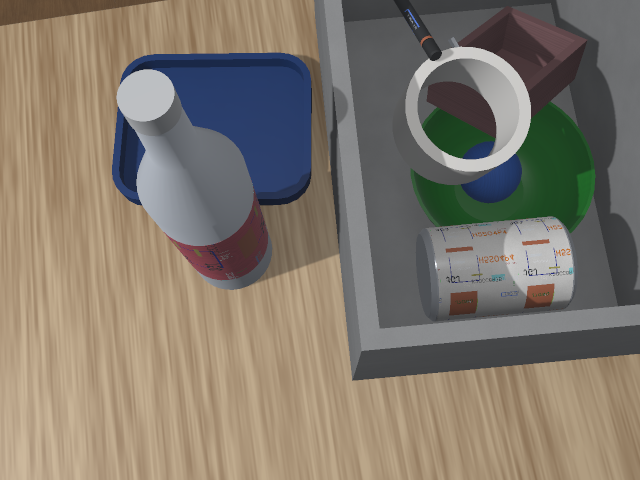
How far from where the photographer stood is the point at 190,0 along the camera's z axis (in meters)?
0.71

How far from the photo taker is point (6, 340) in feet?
2.00

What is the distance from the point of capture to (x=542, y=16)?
2.269 ft

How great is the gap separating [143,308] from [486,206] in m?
0.34

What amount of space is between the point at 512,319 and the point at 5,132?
1.771 feet

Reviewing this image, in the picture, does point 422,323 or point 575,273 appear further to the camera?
point 422,323

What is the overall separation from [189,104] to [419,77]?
0.921ft

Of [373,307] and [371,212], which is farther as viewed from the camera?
[371,212]

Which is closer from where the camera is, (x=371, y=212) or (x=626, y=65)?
(x=626, y=65)

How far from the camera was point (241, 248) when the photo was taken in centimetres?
51.5

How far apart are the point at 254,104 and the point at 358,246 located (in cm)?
31.8

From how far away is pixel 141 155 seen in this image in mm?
657

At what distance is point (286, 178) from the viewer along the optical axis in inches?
25.45

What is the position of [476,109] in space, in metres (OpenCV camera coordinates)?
(0.132, -0.110, 0.559)

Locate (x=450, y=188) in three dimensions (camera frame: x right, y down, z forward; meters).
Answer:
(0.125, -0.049, 0.635)

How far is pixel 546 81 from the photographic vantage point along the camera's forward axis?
0.56m

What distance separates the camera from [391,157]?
25.60 inches
